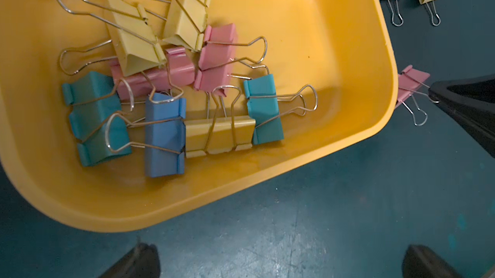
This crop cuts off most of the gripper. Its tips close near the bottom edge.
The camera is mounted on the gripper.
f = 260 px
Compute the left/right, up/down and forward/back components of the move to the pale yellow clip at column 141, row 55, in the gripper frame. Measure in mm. Left 87 millimetres, then up 43 millimetres, then forward 100 millimetres
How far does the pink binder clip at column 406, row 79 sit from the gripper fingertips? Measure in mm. Around 245 millimetres
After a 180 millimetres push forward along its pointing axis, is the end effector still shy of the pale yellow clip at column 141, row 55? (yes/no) No
